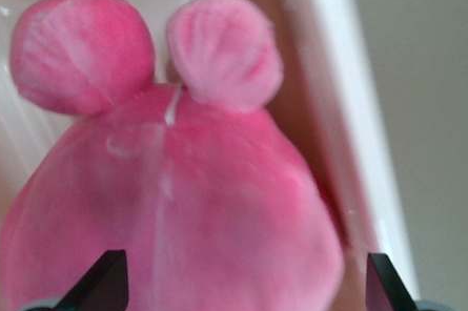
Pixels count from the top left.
Would the gripper still be short of the toy at (x=181, y=175) after advancing 1.2 cm in the direction it points?
yes
How far do you have to raise or lower the gripper, in its own frame, to point straight at the toy at (x=181, y=175)?
up 3.0 cm
How far left or right of the fingertips is the toy at (x=181, y=175)?
left 3.3 cm
